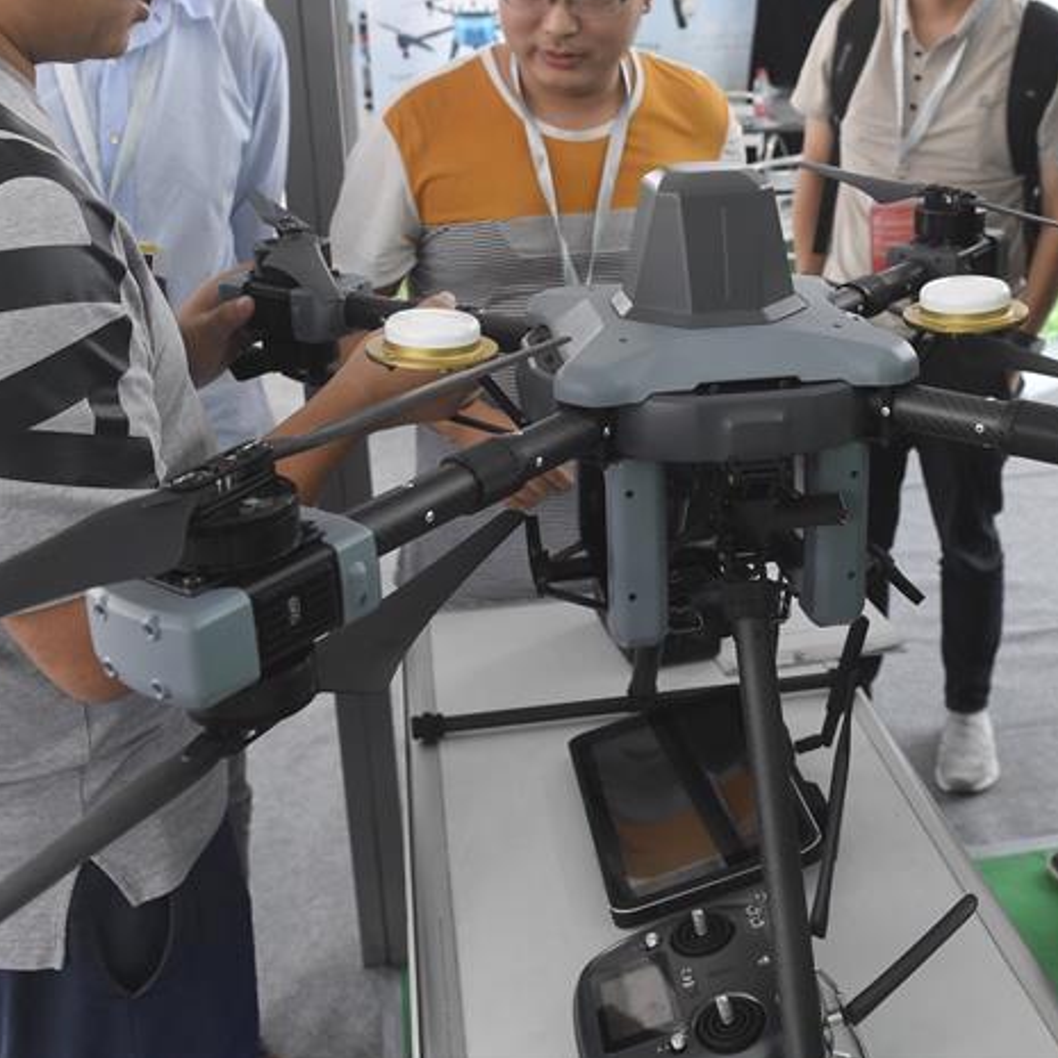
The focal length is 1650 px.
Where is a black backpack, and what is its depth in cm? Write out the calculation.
Pixel: (1018, 105)
Edge pixels: (831, 98), (1056, 80)
Apparent size = √((1056 − 831)² + (98 − 80)²) = 226 px
Actual size ≈ 33.6 cm
Depth = focal length × actual size / apparent size = 1650 × 33.6 / 226 = 245.3 cm
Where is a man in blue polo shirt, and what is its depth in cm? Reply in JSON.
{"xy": [192, 103], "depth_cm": 201.9}
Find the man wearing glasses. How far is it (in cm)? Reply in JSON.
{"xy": [538, 128], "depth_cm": 188.4}
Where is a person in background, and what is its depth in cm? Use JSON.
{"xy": [959, 149], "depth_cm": 247.8}
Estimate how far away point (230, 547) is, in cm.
88.5
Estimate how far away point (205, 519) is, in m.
0.89
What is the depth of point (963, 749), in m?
2.66
